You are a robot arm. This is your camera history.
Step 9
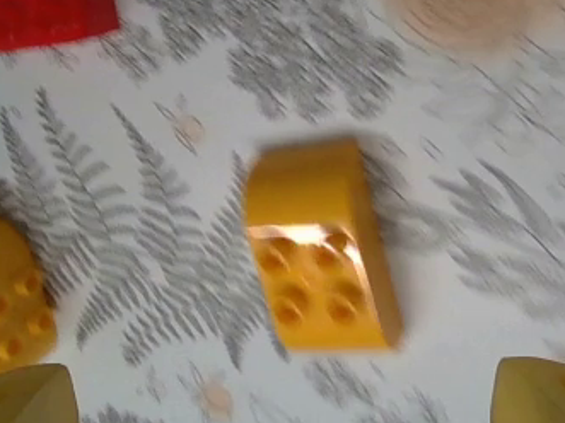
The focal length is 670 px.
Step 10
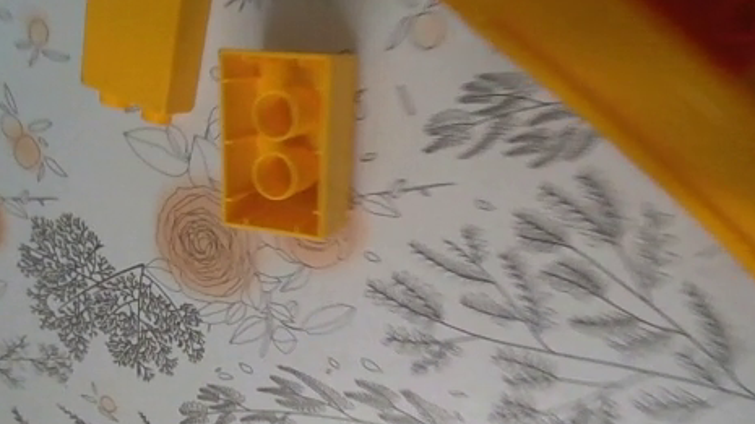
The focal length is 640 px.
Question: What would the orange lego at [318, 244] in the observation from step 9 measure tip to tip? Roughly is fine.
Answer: 0.06 meters

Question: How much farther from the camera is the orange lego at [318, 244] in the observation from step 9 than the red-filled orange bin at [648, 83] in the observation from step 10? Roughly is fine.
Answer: 0.06 meters

